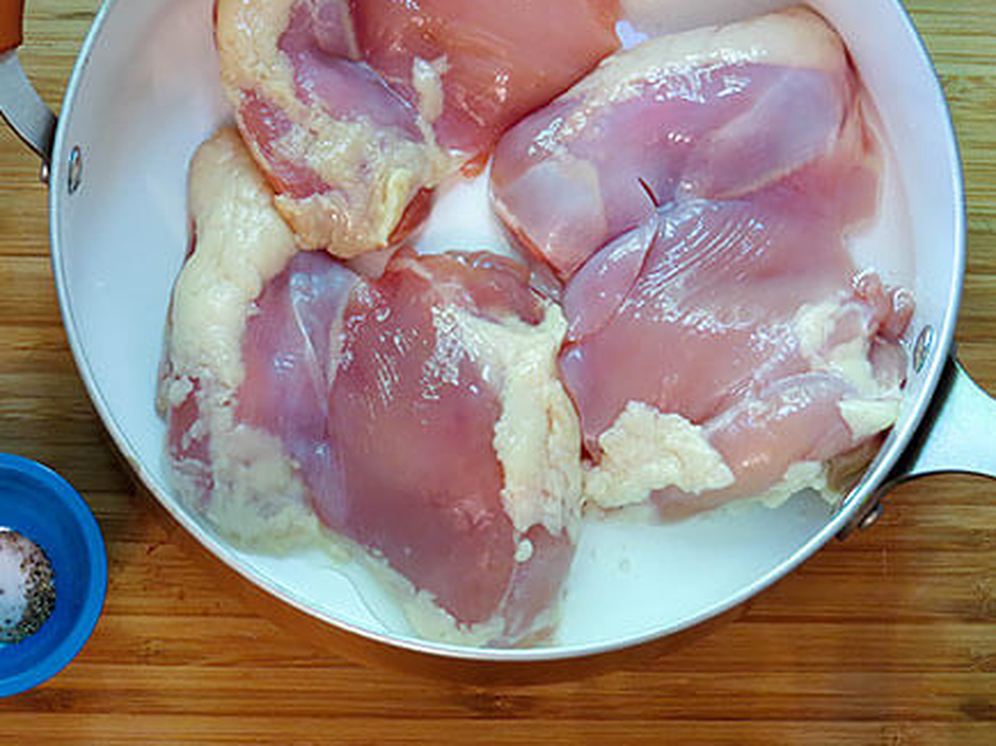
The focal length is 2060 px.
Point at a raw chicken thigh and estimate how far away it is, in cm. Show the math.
Position in the image: (374, 410)
Opposite edges: (191, 213), (562, 580)
Span in the image = √((562 − 191)² + (580 − 213)²) = 522 px
Real span ≈ 15.8 cm
Depth = focal length × real span ÷ span in the image = 2060 × 15.8 ÷ 522 = 62.4 cm
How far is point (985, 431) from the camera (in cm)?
57.6
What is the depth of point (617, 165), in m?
0.644
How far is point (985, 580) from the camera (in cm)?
65.4
